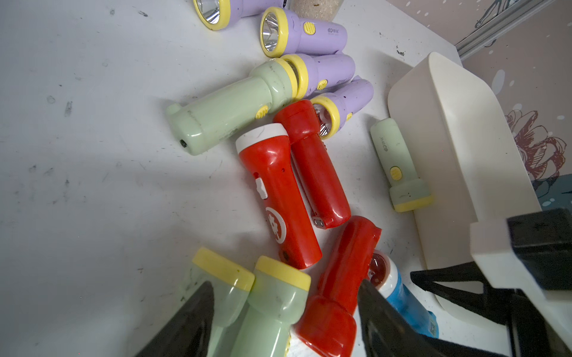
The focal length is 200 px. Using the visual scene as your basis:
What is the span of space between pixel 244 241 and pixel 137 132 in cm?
12.2

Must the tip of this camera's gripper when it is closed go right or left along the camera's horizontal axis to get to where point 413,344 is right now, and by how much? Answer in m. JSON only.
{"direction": "right", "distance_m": 0.039}

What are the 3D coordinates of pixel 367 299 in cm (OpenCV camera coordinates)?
(3.5, 4.9, 8.4)

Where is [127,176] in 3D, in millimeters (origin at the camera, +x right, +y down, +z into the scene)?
(-119, 2, 151)

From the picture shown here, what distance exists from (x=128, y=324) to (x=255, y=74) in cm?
20.3

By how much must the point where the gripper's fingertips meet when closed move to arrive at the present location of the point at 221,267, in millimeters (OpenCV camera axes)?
(-39, 4, 30)

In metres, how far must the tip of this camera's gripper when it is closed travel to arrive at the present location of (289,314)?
0.059

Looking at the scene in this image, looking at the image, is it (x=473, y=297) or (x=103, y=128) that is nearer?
(x=103, y=128)

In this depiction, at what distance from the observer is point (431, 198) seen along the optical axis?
0.836 ft

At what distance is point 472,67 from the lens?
0.642 m

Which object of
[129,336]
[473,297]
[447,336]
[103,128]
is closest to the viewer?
[129,336]

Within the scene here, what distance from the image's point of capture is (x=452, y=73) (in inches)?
13.91

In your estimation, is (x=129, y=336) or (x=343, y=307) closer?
(x=129, y=336)

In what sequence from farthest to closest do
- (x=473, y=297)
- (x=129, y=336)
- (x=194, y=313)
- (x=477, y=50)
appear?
(x=477, y=50), (x=473, y=297), (x=129, y=336), (x=194, y=313)

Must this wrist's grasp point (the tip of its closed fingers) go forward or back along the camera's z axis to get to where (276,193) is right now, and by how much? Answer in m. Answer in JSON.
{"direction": "forward", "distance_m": 0.070}

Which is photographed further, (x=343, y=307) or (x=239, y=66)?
(x=239, y=66)

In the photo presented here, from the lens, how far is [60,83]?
0.484ft

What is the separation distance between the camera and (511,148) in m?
0.371

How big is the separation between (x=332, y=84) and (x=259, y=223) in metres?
0.188

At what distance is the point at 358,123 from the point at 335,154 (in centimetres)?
7.4

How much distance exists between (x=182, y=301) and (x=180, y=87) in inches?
6.54

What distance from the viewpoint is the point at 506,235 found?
12.5cm

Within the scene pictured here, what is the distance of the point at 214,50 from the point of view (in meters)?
0.215

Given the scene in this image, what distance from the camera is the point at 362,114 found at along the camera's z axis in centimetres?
30.8

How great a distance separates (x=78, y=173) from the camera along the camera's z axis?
139mm

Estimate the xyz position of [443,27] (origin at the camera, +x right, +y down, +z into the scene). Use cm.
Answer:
(47.1, -40.8, 59.4)

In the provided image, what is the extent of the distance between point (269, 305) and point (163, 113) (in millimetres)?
168
